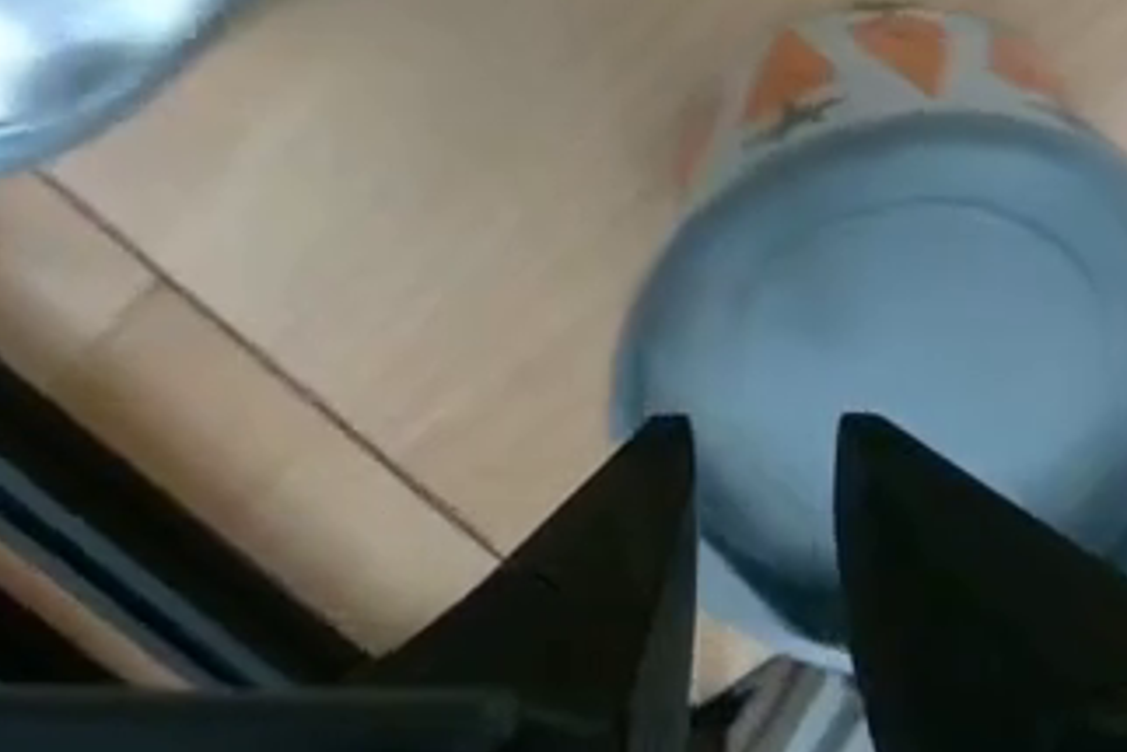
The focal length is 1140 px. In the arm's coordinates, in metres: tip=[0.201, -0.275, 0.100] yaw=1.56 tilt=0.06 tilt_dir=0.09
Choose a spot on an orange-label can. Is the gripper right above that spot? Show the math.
Orange-label can: pixel (943, 369)
Going straight down, the gripper lands at: (748, 386)
Error right in the picture ≈ 0.021 m
Error up in the picture ≈ 0.002 m
Picture right, in the arm's axes = (cos(yaw), sin(yaw)) = (cos(1.56), sin(1.56)) = (0.011, 1.000)
Picture up, in the arm's axes = (-sin(yaw), cos(yaw)) = (-1.000, 0.011)
Move = error right × picture right + error up × picture up = 0.021 × (0.011, 1.000) + 0.002 × (-1.000, 0.011) = (-0.002, 0.021) m
Target = tip + move = (0.201, -0.275) + (-0.002, 0.021) = (0.199, -0.254) m
Length of the move = √((-0.002)² + 0.021²) = 0.021 m
Lined up (within 0.02 m)? 0.021 ≥ 0.02, so no
